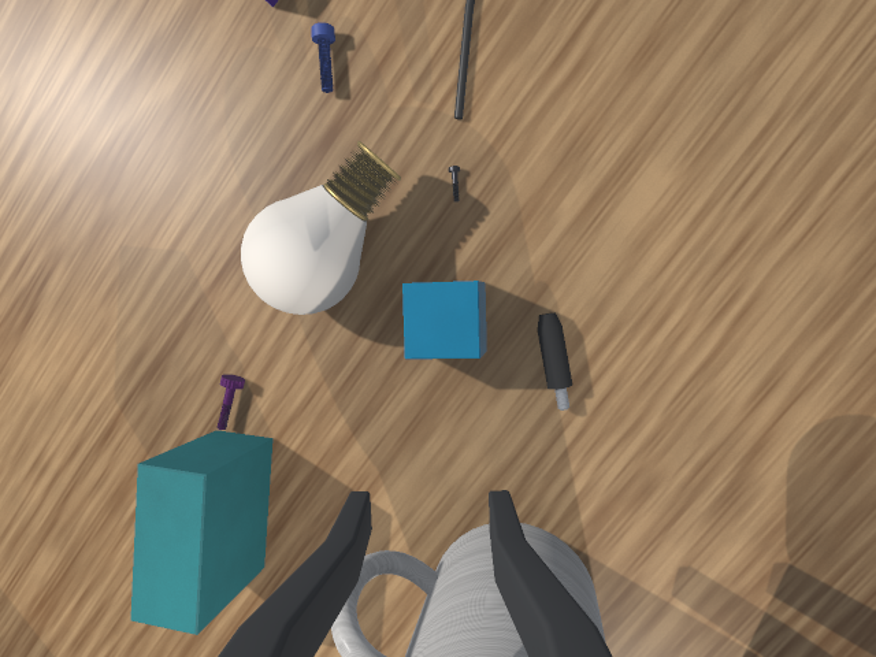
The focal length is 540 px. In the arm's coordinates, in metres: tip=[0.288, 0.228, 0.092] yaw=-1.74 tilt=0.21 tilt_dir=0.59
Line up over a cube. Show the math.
Cube: at (445, 319)
Where the gripper would land: (466, 435)
Gap right in the picture ≈ -0.004 m
Gap up in the picture ≈ 0.060 m
Picture right, in the arm's axes = (cos(yaw), sin(yaw)) = (cos(-1.74), sin(-1.74)) = (-0.168, -0.986)
Picture up, in the arm's axes = (-sin(yaw), cos(yaw)) = (0.986, -0.168)
Move = gap right × picture right + gap up × picture up = -0.004 × (-0.168, -0.986) + 0.060 × (0.986, -0.168) = (0.060, -0.006) m
Target = tip + move = (0.288, 0.228) + (0.060, -0.006) = (0.348, 0.222) m
Length of the move = √(0.060² + (-0.006)²) = 0.060 m
Lined up to begin with (within 0.02 m)? 0.060 ≥ 0.02, so no
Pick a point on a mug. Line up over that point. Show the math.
Mug: at (463, 598)
Where the gripper would land: (466, 435)
Gap right in the picture ≈ 0.006 m
Gap up in the picture ≈ -0.047 m
Picture right, in the arm's axes = (cos(yaw), sin(yaw)) = (cos(-1.74), sin(-1.74)) = (-0.168, -0.986)
Picture up, in the arm's axes = (-sin(yaw), cos(yaw)) = (0.986, -0.168)
Move = gap right × picture right + gap up × picture up = 0.006 × (-0.168, -0.986) + (-0.047) × (0.986, -0.168) = (-0.047, 0.002) m
Target = tip + move = (0.288, 0.228) + (-0.047, 0.002) = (0.241, 0.230) m
Length of the move = √((-0.047)² + 0.002²) = 0.047 m
Lined up to begin with (within 0.02 m)? 0.047 ≥ 0.02, so no
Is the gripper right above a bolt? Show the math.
Bolt: at (455, 181)
Where the gripper would land: (466, 435)
Gap right in the picture ≈ -0.002 m
Gap up in the picture ≈ 0.125 m
Picture right, in the arm's axes = (cos(yaw), sin(yaw)) = (cos(-1.74), sin(-1.74)) = (-0.168, -0.986)
Picture up, in the arm's axes = (-sin(yaw), cos(yaw)) = (0.986, -0.168)
Move = gap right × picture right + gap up × picture up = -0.002 × (-0.168, -0.986) + 0.125 × (0.986, -0.168) = (0.124, -0.019) m
Target = tip + move = (0.288, 0.228) + (0.124, -0.019) = (0.412, 0.209) m
Length of the move = √(0.124² + (-0.019)²) = 0.125 m
Lined up (within 0.02 m)? 0.125 ≥ 0.02, so no
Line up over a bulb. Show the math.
Bulb: at (315, 238)
Where the gripper would land: (466, 435)
Gap right in the picture ≈ -0.057 m
Gap up in the picture ≈ 0.096 m
Picture right, in the arm's axes = (cos(yaw), sin(yaw)) = (cos(-1.74), sin(-1.74)) = (-0.168, -0.986)
Picture up, in the arm's axes = (-sin(yaw), cos(yaw)) = (0.986, -0.168)
Move = gap right × picture right + gap up × picture up = -0.057 × (-0.168, -0.986) + 0.096 × (0.986, -0.168) = (0.104, 0.040) m
Target = tip + move = (0.288, 0.228) + (0.104, 0.040) = (0.392, 0.268) m
Length of the move = √(0.104² + 0.040²) = 0.111 m
Lined up to begin with (within 0.02 m)? 0.111 ≥ 0.02, so no
